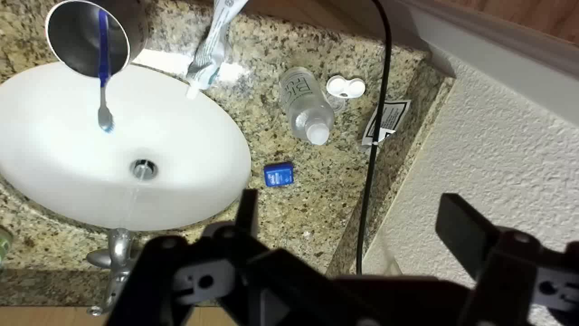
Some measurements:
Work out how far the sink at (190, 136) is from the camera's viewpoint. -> roughly 545 mm
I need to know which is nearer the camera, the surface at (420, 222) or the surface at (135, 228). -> the surface at (420, 222)
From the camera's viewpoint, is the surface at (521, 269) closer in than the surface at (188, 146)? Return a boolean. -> true
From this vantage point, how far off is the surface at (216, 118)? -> roughly 531 mm
